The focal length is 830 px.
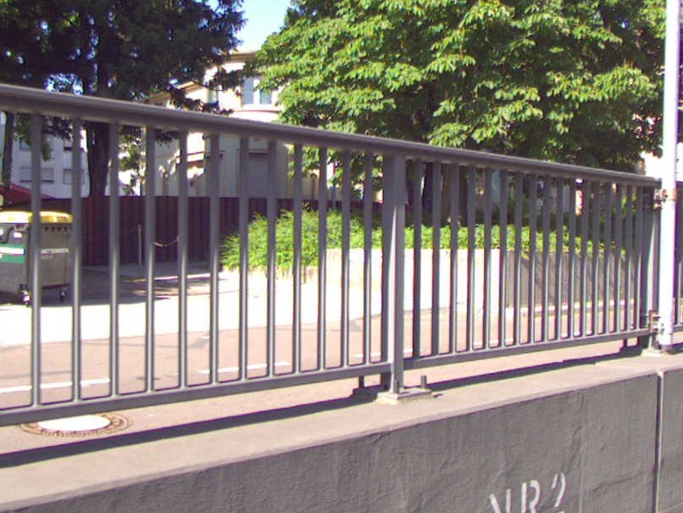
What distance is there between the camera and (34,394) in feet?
19.4

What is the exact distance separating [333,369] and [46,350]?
2923mm

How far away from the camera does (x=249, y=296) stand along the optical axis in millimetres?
2947

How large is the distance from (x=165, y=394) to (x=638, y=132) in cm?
1541

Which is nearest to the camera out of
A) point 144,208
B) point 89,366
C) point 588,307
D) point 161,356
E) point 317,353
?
point 588,307

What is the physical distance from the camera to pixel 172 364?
299 inches

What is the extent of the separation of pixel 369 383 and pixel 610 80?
10408mm

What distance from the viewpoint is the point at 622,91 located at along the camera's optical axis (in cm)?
1538

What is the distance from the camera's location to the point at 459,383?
7.28 metres

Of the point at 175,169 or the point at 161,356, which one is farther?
the point at 175,169

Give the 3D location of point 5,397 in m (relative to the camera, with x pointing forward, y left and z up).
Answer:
(5.76, 2.43, -0.98)

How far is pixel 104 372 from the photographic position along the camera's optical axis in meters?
7.05

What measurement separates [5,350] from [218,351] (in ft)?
6.92

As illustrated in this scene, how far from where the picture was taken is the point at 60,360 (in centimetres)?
753

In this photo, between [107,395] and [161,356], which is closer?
[107,395]

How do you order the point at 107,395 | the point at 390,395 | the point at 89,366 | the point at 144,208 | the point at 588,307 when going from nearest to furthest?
the point at 588,307, the point at 107,395, the point at 390,395, the point at 89,366, the point at 144,208

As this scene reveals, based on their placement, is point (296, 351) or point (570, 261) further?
point (296, 351)

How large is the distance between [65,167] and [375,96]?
5797cm

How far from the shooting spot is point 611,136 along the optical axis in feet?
58.0

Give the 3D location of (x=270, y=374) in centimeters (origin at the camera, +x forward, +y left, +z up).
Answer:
(727, 64, -100)

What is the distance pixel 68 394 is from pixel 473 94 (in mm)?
11264

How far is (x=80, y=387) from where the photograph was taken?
6319 mm

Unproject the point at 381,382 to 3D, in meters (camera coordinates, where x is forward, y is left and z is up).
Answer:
(7.16, -0.32, -1.03)
